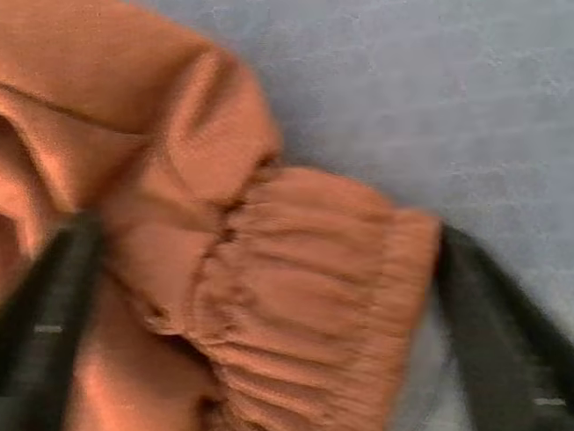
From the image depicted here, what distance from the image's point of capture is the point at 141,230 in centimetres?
11.0

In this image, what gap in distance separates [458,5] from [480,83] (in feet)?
0.054

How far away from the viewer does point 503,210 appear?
126 millimetres

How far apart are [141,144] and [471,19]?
7.3 centimetres

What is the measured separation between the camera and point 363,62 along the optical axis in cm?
13.1

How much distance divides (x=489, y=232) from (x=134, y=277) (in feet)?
0.251

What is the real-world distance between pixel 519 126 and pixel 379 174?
1.17 inches

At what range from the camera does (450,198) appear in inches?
5.08

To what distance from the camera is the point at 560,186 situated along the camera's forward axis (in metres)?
0.122

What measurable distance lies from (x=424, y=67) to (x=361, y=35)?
1.5 cm

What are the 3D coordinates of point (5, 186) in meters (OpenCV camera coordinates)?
(-0.057, -0.006, 0.108)

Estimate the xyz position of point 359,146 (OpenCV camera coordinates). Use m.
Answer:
(0.016, -0.016, 0.133)

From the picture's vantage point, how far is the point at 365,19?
0.129 m

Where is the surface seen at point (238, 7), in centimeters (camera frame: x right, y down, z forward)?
(-1.2, -5.0, 13.8)

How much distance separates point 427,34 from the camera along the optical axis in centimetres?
12.6

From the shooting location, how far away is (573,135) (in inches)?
4.75

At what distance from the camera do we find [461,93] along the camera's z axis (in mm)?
126

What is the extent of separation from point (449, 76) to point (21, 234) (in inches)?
3.83
